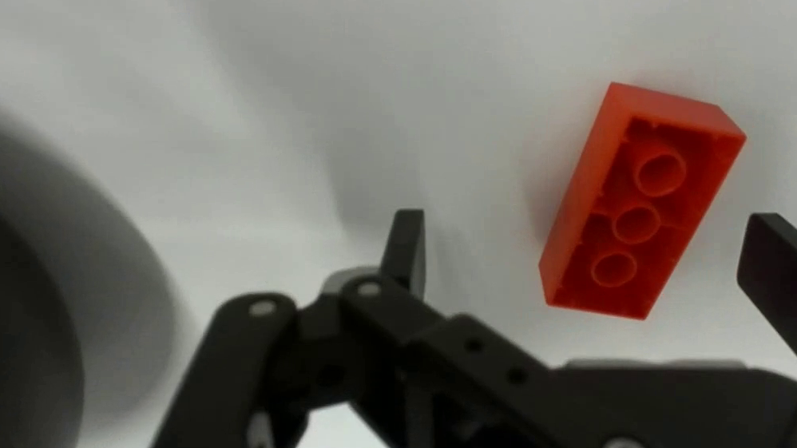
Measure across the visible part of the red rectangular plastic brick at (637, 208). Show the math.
Actual size ≈ 6.5 cm
Edges: (595, 311), (683, 98)
Size in the image = √((683 - 595)² + (311 - 98)²) = 230 px
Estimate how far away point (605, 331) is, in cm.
21.1
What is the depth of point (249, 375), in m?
0.089
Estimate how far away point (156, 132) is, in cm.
16.3
